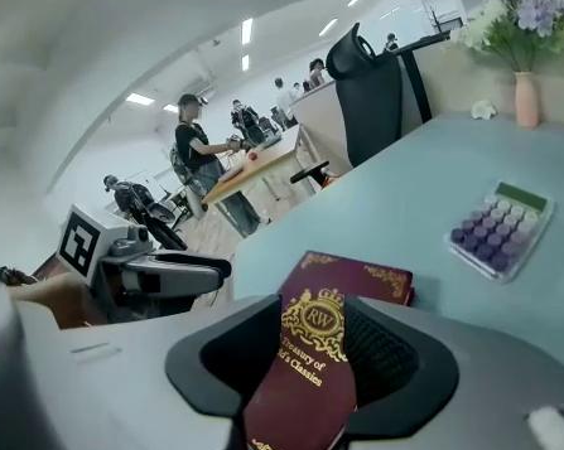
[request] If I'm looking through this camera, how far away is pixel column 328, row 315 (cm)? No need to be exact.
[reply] 19cm
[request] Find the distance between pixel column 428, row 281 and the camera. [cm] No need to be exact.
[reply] 18cm
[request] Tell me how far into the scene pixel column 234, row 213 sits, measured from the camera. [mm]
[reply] 1874mm
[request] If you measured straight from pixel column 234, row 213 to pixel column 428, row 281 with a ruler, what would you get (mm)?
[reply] 1823mm
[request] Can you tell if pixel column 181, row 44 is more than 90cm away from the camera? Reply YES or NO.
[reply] YES
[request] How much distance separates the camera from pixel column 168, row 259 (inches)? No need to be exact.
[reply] 8in
